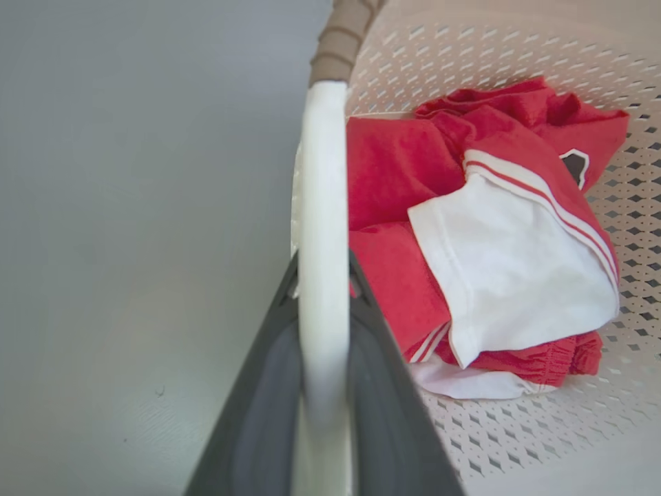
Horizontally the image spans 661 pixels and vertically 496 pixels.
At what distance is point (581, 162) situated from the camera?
20.6 cm

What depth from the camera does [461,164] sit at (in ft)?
0.574

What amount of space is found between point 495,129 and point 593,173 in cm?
8.7

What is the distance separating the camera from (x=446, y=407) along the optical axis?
208 mm

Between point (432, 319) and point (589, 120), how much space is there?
15.6cm

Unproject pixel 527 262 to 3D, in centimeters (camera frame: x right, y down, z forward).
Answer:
(10.1, 0.8, 17.7)

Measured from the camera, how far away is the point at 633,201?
22.7cm

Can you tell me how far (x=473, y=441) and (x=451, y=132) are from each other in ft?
0.567

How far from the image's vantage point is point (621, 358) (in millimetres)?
227

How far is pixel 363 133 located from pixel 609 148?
0.161 meters

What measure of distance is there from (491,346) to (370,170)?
12.0cm

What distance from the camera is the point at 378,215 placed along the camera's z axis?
178mm

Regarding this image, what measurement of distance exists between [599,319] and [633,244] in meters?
0.074

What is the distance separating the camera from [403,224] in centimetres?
17.5

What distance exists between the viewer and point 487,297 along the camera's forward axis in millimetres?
180

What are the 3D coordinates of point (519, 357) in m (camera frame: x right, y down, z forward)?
(0.115, 0.067, 0.210)

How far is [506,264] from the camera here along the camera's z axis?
6.94 inches

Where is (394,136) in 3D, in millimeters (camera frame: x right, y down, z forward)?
(33, -58, 172)
